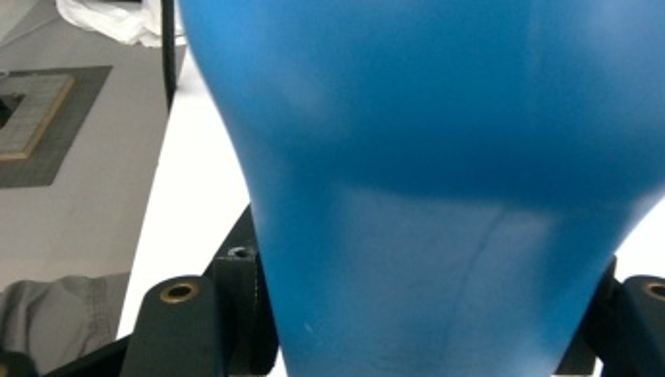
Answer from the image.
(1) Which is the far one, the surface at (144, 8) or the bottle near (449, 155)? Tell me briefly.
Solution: The surface at (144, 8) is the farther one.
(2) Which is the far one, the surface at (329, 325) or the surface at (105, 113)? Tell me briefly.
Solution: The surface at (105, 113) is the farther one.
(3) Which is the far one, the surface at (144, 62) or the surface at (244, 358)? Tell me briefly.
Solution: The surface at (144, 62) is the farther one.
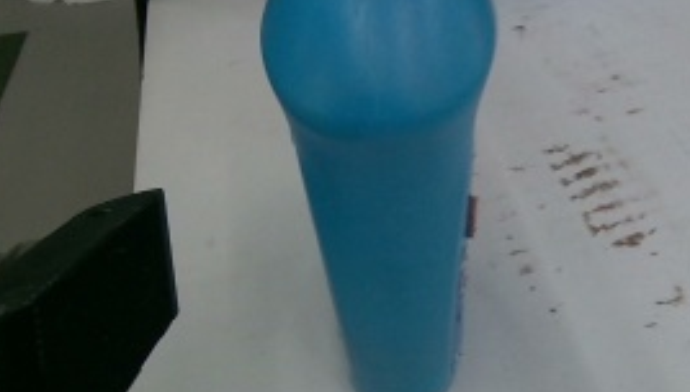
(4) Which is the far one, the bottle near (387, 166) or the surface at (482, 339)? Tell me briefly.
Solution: The surface at (482, 339) is the farther one.
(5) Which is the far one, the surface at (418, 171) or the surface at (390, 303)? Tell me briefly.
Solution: The surface at (390, 303) is the farther one.
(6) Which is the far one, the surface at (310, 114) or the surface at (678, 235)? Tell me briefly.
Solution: The surface at (678, 235) is the farther one.
